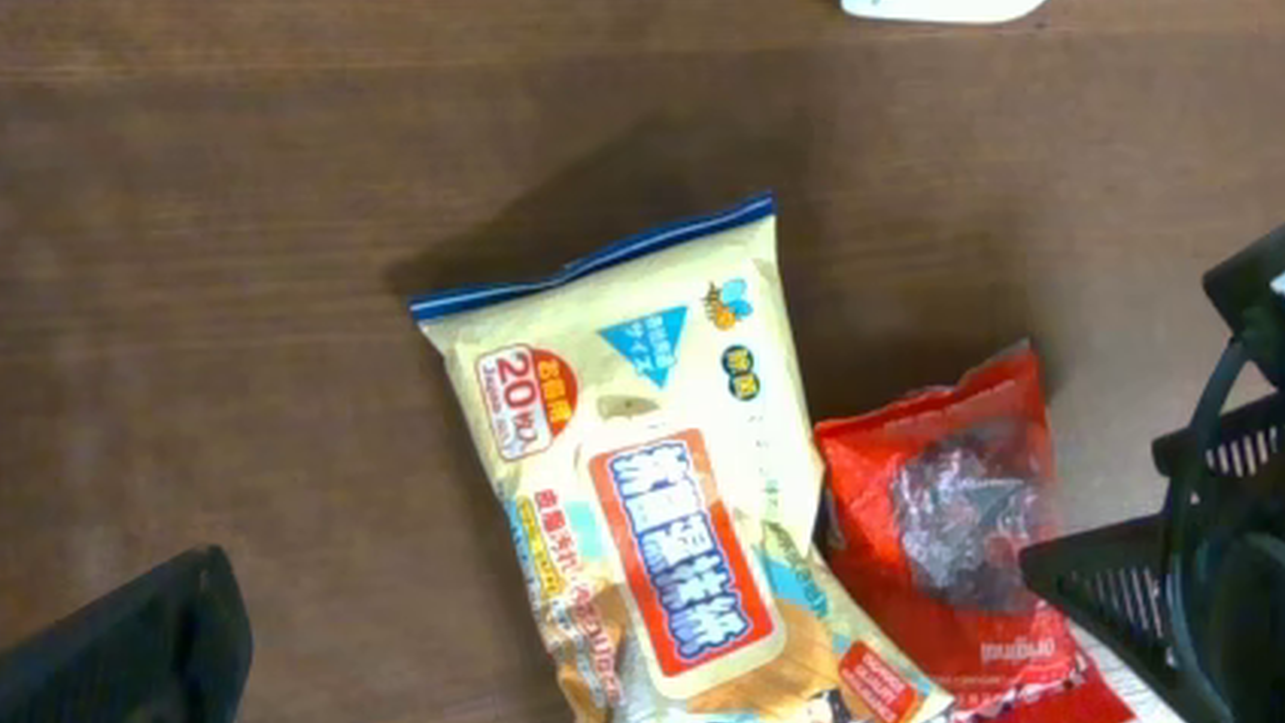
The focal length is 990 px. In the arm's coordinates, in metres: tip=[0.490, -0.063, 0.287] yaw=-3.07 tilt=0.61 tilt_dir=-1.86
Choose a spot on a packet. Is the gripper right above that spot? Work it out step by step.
Packet: at (739, 681)
Going straight down, the gripper lands at: (554, 424)
Error right in the image ≈ 0.065 m
Error up in the image ≈ -0.088 m
Image right, in the arm's axes = (cos(yaw), sin(yaw)) = (cos(-3.07), sin(-3.07)) = (-0.997, -0.072)
Image up, in the arm's axes = (-sin(yaw), cos(yaw)) = (0.072, -0.997)
Move = error right · image right + error up · image up = 0.065 · (-0.997, -0.072) + (-0.088) · (0.072, -0.997) = (-0.071, 0.083) m
Goal = tip + move = (0.490, -0.063) + (-0.071, 0.083) = (0.419, 0.020) m
Length of the move = √((-0.071)² + 0.083²) = 0.109 m
Lined up (within 0.02 m)? 0.109 ≥ 0.02, so no
